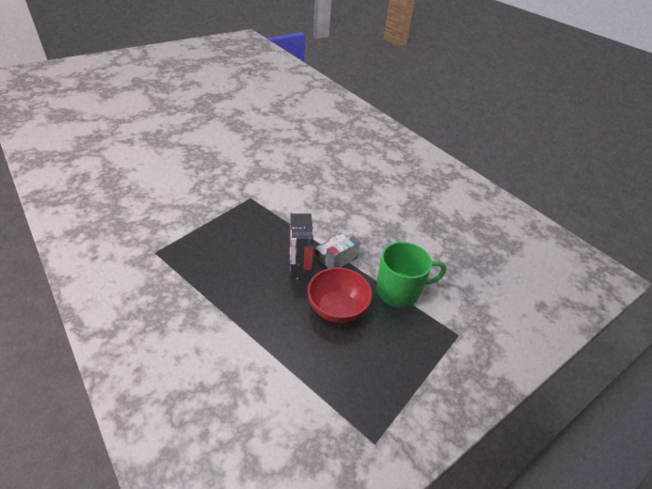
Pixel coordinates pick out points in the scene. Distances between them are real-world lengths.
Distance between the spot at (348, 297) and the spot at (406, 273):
14 centimeters
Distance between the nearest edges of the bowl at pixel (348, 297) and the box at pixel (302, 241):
3 centimeters
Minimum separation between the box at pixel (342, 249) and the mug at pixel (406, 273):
7 centimeters
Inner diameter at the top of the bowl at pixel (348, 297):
11 centimeters
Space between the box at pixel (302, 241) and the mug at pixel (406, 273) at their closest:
13 centimeters
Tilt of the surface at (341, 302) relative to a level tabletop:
0 deg
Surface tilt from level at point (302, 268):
90 deg
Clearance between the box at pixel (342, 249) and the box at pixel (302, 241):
3 centimeters
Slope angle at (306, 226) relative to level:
0 deg
